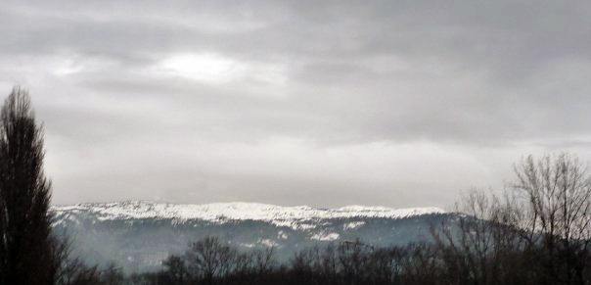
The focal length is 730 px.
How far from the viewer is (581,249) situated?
4303 centimetres

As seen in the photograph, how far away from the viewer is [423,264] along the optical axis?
6122cm

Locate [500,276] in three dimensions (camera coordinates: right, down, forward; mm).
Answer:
(14587, 9539, 51938)

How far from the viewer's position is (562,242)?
4206 centimetres

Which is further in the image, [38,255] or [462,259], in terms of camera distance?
[462,259]

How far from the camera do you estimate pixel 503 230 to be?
54.1 meters

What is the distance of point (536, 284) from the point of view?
4453cm

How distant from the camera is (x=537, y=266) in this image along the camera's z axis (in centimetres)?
4403

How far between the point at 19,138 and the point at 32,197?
218 centimetres

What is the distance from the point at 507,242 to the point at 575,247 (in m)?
13.7

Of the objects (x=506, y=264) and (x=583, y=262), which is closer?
(x=583, y=262)

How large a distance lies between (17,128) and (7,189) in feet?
7.29

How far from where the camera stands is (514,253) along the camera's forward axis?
51.9m

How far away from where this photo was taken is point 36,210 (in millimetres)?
25812

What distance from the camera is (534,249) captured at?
45750 millimetres

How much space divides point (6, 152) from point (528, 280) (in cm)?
3410

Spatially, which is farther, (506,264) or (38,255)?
(506,264)

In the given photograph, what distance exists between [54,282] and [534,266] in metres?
29.5

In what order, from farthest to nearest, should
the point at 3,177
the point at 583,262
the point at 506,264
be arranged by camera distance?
the point at 506,264 > the point at 583,262 > the point at 3,177

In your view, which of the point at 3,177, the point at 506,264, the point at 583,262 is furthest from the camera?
the point at 506,264

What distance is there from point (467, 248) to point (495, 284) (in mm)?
3571

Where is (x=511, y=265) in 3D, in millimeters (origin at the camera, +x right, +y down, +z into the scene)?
(14965, 8552, 50625)

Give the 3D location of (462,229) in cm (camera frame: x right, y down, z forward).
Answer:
(1290, 673, 5644)
